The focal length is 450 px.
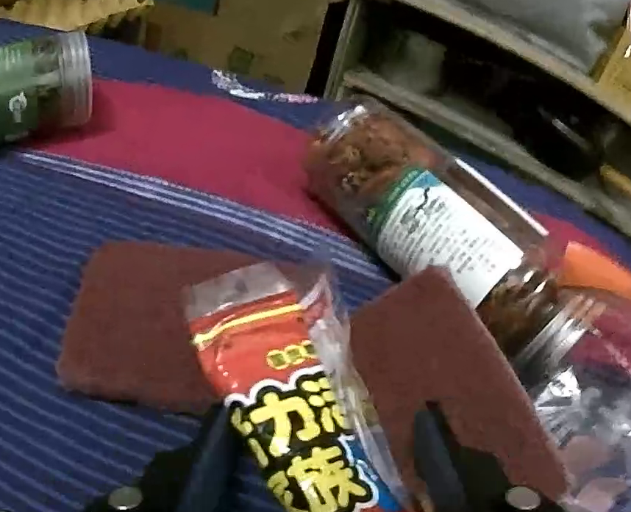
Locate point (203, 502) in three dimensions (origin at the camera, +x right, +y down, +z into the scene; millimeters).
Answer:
(-24, 52, 84)

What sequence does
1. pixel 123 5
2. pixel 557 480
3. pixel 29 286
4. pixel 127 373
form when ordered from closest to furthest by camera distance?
pixel 557 480
pixel 127 373
pixel 29 286
pixel 123 5

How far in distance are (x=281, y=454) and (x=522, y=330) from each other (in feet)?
0.316

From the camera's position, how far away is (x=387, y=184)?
0.185 m

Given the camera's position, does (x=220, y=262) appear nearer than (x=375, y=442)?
No

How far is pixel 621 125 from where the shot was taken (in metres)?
0.748

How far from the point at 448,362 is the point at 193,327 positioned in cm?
6.9

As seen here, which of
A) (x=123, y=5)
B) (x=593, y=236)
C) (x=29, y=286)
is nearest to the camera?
(x=29, y=286)

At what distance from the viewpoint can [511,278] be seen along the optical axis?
152mm

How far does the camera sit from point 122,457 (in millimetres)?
117

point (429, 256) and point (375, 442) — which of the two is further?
point (429, 256)

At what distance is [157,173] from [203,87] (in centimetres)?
9.7

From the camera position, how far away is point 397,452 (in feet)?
0.349

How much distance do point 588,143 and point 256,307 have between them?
33.01 inches

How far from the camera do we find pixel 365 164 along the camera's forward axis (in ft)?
0.634

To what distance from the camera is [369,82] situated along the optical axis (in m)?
0.848

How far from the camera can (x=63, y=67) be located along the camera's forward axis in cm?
19.9

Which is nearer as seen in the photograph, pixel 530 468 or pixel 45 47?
pixel 530 468

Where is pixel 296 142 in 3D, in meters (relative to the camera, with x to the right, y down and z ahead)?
(-0.011, -0.066, 0.258)

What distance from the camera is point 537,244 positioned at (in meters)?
0.158

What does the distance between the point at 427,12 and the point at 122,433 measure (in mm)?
784

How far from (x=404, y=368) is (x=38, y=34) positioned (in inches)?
15.08

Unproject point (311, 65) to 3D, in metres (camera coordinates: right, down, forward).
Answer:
(-0.007, -0.306, 0.681)
